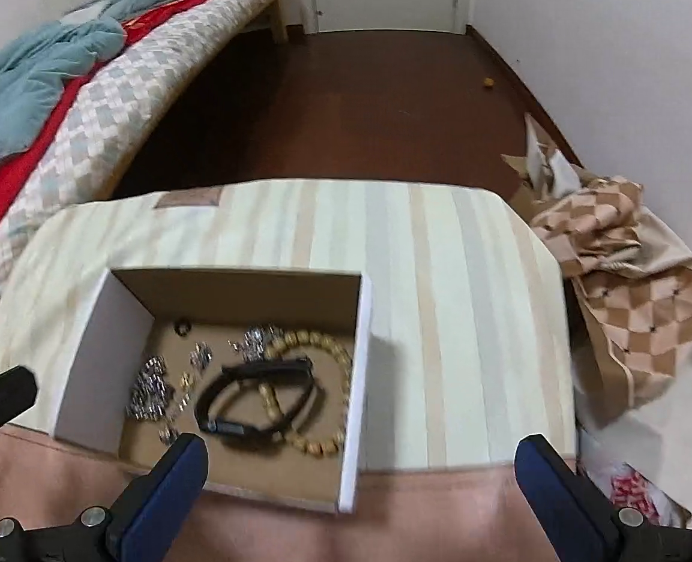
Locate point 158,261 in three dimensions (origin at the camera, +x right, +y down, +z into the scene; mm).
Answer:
(-169, -22, 305)

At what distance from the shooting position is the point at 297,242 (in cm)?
30.5

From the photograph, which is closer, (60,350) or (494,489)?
(494,489)

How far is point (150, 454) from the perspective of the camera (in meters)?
0.21

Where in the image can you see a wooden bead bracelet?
[327,344]

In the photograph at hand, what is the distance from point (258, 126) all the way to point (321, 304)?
118.9 centimetres

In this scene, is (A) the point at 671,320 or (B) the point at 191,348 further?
(A) the point at 671,320

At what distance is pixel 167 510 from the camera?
0.07m

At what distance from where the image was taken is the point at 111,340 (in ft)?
0.71

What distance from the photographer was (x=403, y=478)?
0.20 m

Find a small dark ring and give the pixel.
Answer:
[181,327]

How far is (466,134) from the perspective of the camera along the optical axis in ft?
3.73

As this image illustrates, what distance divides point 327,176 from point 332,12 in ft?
4.79

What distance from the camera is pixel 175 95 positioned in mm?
687

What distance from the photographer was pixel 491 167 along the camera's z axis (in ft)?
3.40

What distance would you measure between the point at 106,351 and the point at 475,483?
0.839ft

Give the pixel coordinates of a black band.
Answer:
(267, 371)

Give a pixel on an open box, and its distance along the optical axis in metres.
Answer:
[357, 380], 0.163 metres

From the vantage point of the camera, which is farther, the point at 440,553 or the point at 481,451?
the point at 481,451

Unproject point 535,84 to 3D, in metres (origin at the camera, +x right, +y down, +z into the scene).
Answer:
(0.714, -0.796, 1.159)

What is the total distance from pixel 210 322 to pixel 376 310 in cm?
12.3
